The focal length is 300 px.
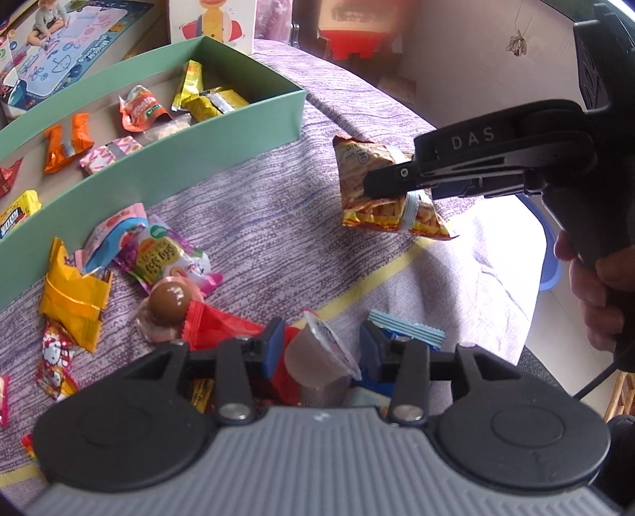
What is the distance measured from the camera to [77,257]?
0.18 m

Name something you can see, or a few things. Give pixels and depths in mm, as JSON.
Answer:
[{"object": "jelly cup", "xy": [317, 357], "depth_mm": 128}]

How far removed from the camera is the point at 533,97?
0.78 metres

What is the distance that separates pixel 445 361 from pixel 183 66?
45.4 cm

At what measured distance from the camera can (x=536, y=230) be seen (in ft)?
1.00

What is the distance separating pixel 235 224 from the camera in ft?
0.71

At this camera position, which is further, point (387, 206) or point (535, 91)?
point (535, 91)

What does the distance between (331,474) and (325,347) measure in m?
0.09

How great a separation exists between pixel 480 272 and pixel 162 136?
0.31 meters

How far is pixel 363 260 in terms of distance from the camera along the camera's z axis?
0.708ft

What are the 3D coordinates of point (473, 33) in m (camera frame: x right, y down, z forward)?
(0.632, -0.916, 0.838)

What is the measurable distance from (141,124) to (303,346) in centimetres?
28.9

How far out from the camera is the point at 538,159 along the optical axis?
0.10m

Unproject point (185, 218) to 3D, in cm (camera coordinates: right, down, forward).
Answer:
(-10.5, -2.9, 21.3)

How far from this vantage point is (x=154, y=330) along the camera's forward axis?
15.7 centimetres

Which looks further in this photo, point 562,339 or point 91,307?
point 562,339

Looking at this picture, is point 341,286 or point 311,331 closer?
point 311,331

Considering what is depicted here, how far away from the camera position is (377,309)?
196 millimetres
